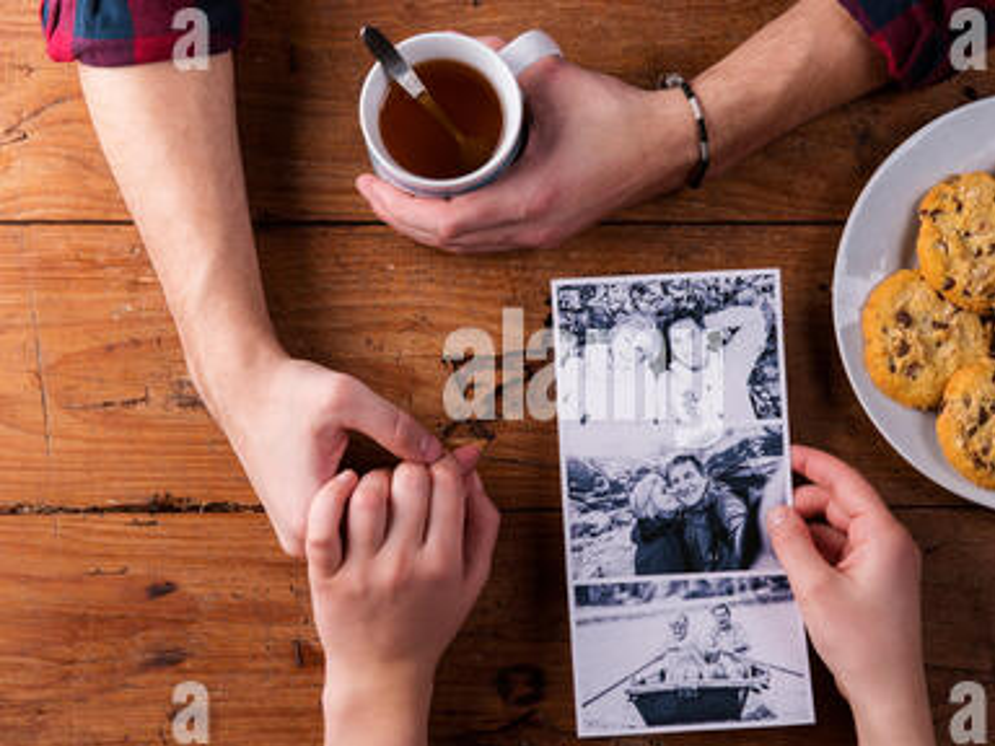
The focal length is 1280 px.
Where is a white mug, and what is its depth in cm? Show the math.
Position in the image: (491, 73)
Edge pixels: (374, 169), (545, 34)
Size in pixels = √((545 − 374)² + (169 − 34)²) = 218 px
True size ≈ 9.7 cm
Depth = focal length × true size ÷ size in pixels = 1280 × 9.7 ÷ 218 = 57.0 cm
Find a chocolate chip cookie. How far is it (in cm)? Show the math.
Position in the image: (970, 239)
Edge pixels: (967, 309), (975, 174)
Size in pixels = √((975 − 967)² + (309 − 174)²) = 135 px
True size ≈ 6.6 cm
Depth = focal length × true size ÷ size in pixels = 1280 × 6.6 ÷ 135 = 62.6 cm
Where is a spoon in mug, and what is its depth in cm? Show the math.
Position in the image: (423, 97)
Edge pixels: (364, 29), (483, 164)
Size in pixels = √((483 − 364)² + (164 − 29)²) = 180 px
True size ≈ 7.9 cm
Depth = focal length × true size ÷ size in pixels = 1280 × 7.9 ÷ 180 = 56.2 cm
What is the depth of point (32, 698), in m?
0.64
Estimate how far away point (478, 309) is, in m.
0.65
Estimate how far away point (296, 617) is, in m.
0.64
